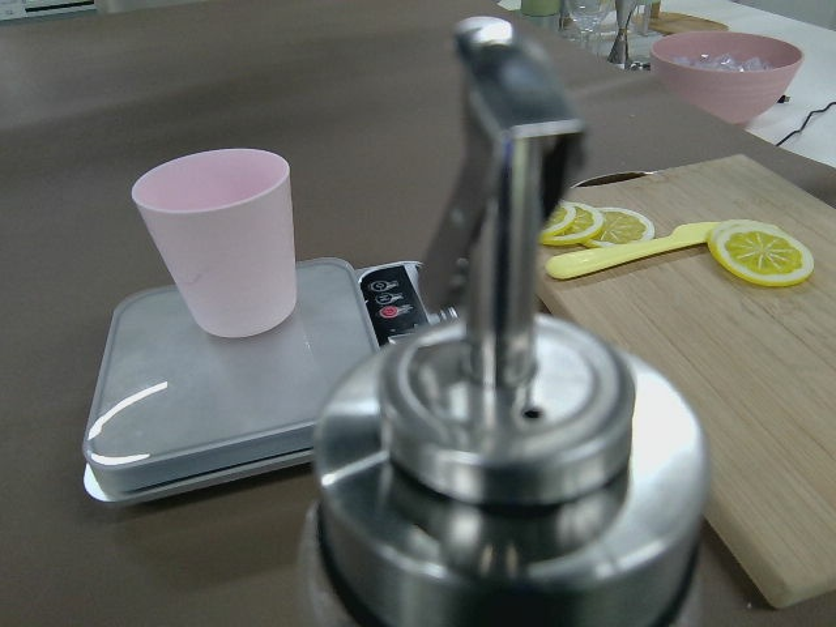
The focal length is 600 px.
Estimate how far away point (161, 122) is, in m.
0.719
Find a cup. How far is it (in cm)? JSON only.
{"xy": [222, 268], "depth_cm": 29.4}
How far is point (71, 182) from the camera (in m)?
0.600
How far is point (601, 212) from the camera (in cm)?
45.0
